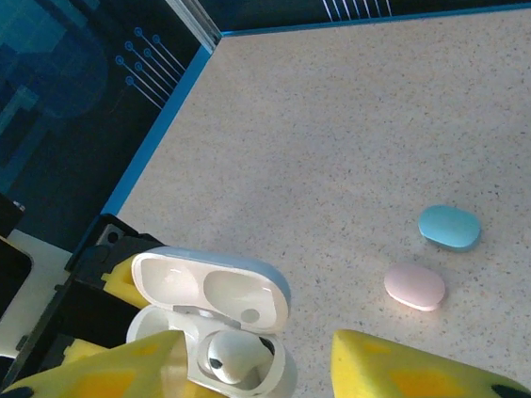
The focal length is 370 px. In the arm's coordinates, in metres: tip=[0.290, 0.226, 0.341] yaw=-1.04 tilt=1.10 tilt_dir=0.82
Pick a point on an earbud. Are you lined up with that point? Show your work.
Earbud: pixel (239, 353)
Where the gripper would land, going straight down: (290, 360)
Gap right in the image: about -0.012 m
Gap up in the image: about 0.001 m
Image right, in the arm's axes = (cos(yaw), sin(yaw)) = (cos(-1.04), sin(-1.04)) = (0.506, -0.862)
Image up, in the arm's axes = (-sin(yaw), cos(yaw)) = (0.862, 0.506)
Move = gap right * image right + gap up * image up = -0.012 * (0.506, -0.862) + 0.001 * (0.862, 0.506) = (-0.005, 0.011) m
New position = tip + move = (0.290, 0.226) + (-0.005, 0.011) = (0.285, 0.237) m
Distance to move = sqrt((-0.005)^2 + 0.011^2) = 0.012 m
Lined up (within 0.02 m)? 0.012 < 0.02, so yes
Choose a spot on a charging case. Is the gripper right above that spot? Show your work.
Charging case: pixel (201, 294)
Where the gripper would land, going straight down: (290, 360)
Gap right in the image: about -0.024 m
Gap up in the image: about 0.020 m
Image right, in the arm's axes = (cos(yaw), sin(yaw)) = (cos(-1.04), sin(-1.04)) = (0.506, -0.862)
Image up, in the arm's axes = (-sin(yaw), cos(yaw)) = (0.862, 0.506)
Move = gap right * image right + gap up * image up = -0.024 * (0.506, -0.862) + 0.020 * (0.862, 0.506) = (0.005, 0.031) m
New position = tip + move = (0.290, 0.226) + (0.005, 0.031) = (0.295, 0.257) m
Distance to move = sqrt(0.005^2 + 0.031^2) = 0.031 m
Lined up (within 0.02 m)? 0.031 >= 0.02, so no
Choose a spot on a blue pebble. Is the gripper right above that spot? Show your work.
Blue pebble: pixel (451, 227)
Where the gripper would land, going straight down: (290, 360)
Gap right in the image: about 0.059 m
Gap up in the image: about 0.165 m
Image right, in the arm's axes = (cos(yaw), sin(yaw)) = (cos(-1.04), sin(-1.04)) = (0.506, -0.862)
Image up, in the arm's axes = (-sin(yaw), cos(yaw)) = (0.862, 0.506)
Move = gap right * image right + gap up * image up = 0.059 * (0.506, -0.862) + 0.165 * (0.862, 0.506) = (0.172, 0.033) m
New position = tip + move = (0.290, 0.226) + (0.172, 0.033) = (0.462, 0.259) m
Distance to move = sqrt(0.172^2 + 0.033^2) = 0.175 m
Lined up (within 0.02 m)? 0.175 >= 0.02, so no
